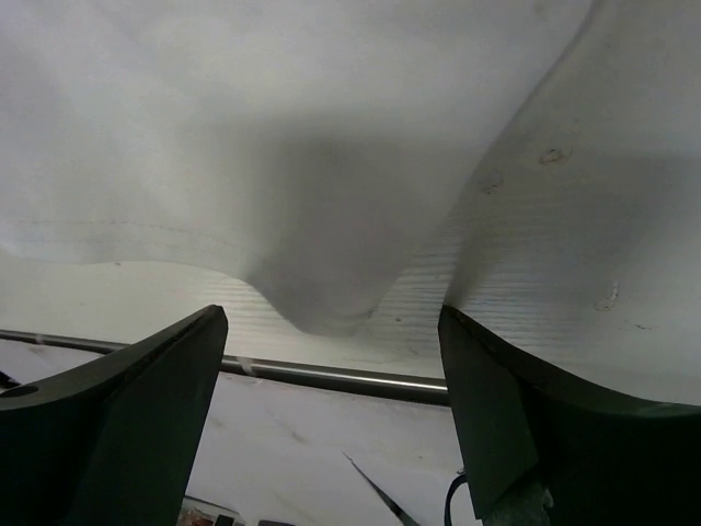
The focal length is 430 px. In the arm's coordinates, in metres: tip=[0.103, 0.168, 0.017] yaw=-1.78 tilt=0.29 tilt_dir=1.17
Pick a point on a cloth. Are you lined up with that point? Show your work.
Cloth: pixel (278, 145)
Going straight down, the gripper lands at: (340, 298)
Offset right in the picture ≈ -0.016 m
Offset up in the picture ≈ 0.061 m
Picture right, in the arm's axes = (cos(yaw), sin(yaw)) = (cos(-1.78), sin(-1.78)) = (-0.208, -0.978)
Picture up, in the arm's axes = (-sin(yaw), cos(yaw)) = (0.978, -0.208)
Move = offset right × picture right + offset up × picture up = -0.016 × (-0.208, -0.978) + 0.061 × (0.978, -0.208) = (0.063, 0.003) m
New position = tip + move = (0.103, 0.168) + (0.063, 0.003) = (0.166, 0.171) m
Length of the move = √(0.063² + 0.003²) = 0.063 m
Lined up (within 0.02 m)? 0.063 ≥ 0.02, so no
